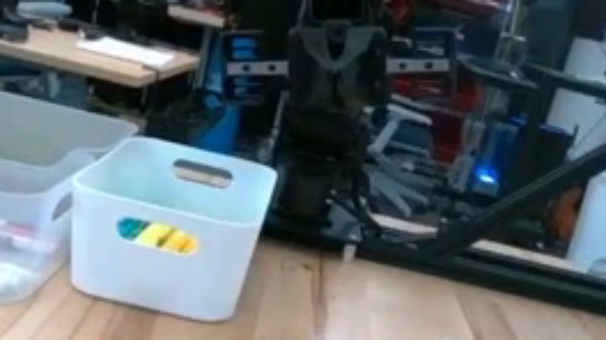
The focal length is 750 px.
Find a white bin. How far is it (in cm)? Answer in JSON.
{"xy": [173, 187], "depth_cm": 69.5}
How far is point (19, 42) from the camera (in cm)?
192.7
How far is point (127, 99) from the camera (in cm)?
230.2
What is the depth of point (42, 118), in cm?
72.2
